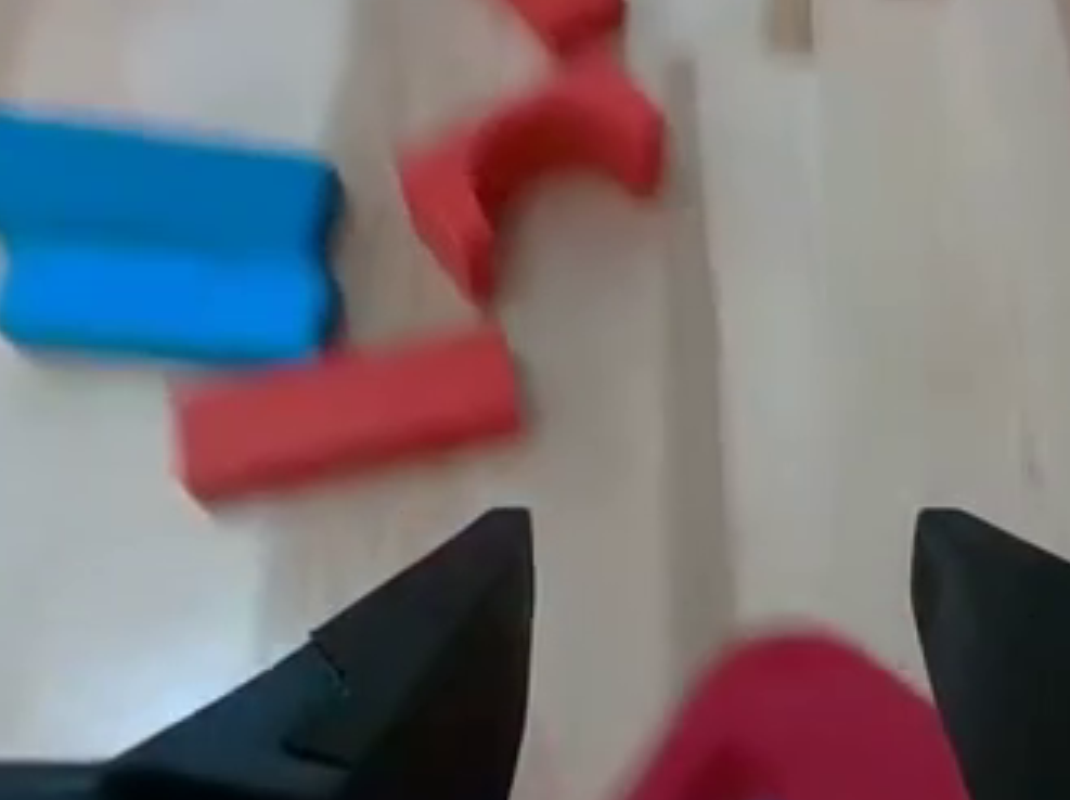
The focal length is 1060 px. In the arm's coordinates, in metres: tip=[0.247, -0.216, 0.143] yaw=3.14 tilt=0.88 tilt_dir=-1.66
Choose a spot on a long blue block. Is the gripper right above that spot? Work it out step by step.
Long blue block: at (73, 180)
Where the gripper would land: (608, 775)
Gap right in the image ≈ -0.131 m
Gap up in the image ≈ 0.128 m
Image right, in the arm's axes = (cos(yaw), sin(yaw)) = (cos(3.14), sin(3.14)) = (-1.000, 0.002)
Image up, in the arm's axes = (-sin(yaw), cos(yaw)) = (-0.002, -1.000)
Move = gap right × image right + gap up × image up = -0.131 × (-1.000, 0.002) + 0.128 × (-0.002, -1.000) = (0.131, -0.128) m
Goal = tip + move = (0.247, -0.216) + (0.131, -0.128) = (0.378, -0.344) m
Length of the move = √(0.131² + (-0.128)²) = 0.183 m
Lined up (within 0.02 m)? 0.183 ≥ 0.02, so no
